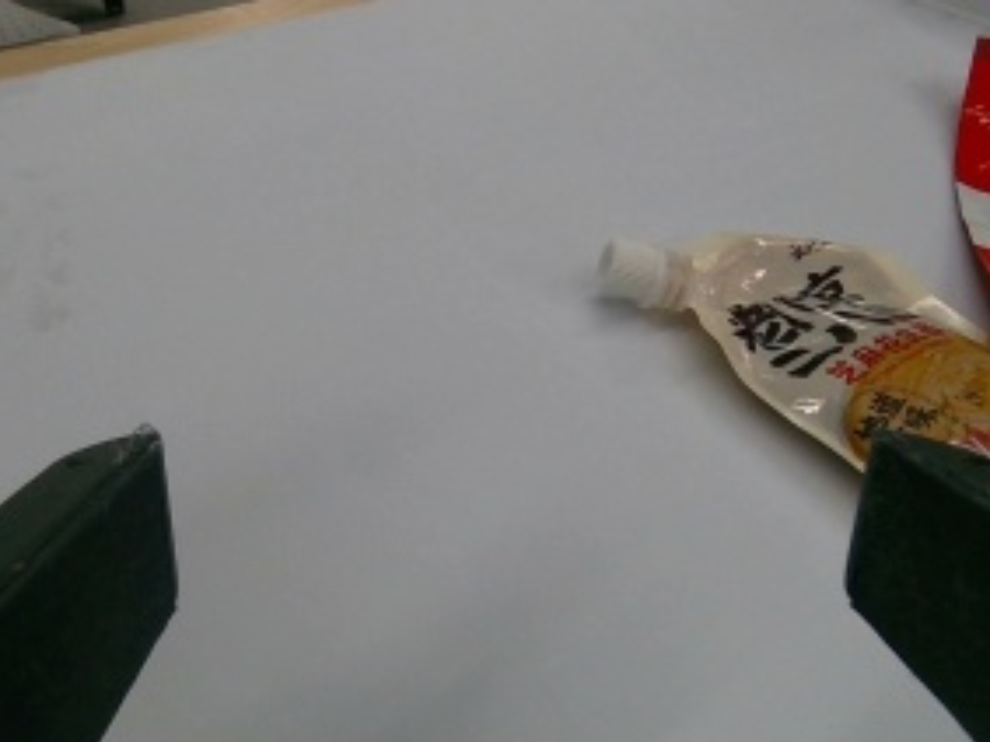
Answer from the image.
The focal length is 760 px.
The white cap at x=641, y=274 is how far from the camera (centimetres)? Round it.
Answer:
Close to 24 centimetres.
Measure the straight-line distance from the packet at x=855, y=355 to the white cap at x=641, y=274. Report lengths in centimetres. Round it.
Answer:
Looks like 6 centimetres.
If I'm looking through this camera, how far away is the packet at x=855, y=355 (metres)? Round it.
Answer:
That's 0.22 metres.
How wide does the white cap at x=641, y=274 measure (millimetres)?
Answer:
My estimate is 17 millimetres.
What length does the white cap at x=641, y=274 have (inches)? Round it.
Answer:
1 inch, roughly.
